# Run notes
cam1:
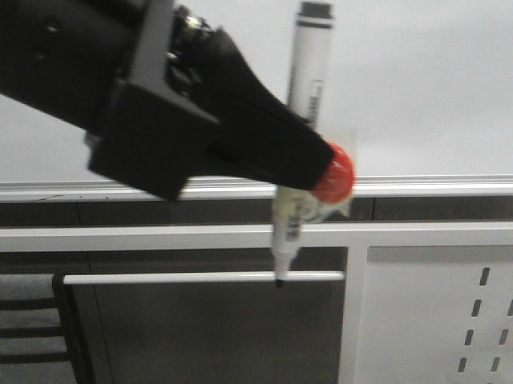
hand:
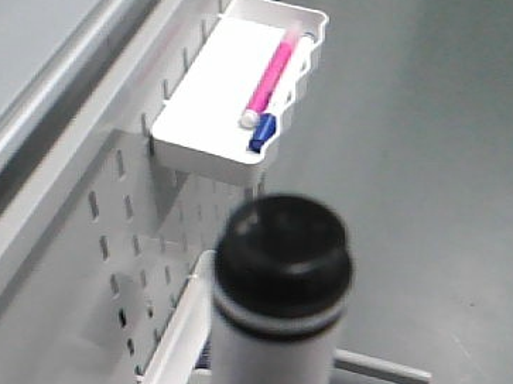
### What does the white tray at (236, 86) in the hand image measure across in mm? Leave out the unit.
92

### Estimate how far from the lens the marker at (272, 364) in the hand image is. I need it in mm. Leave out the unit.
75

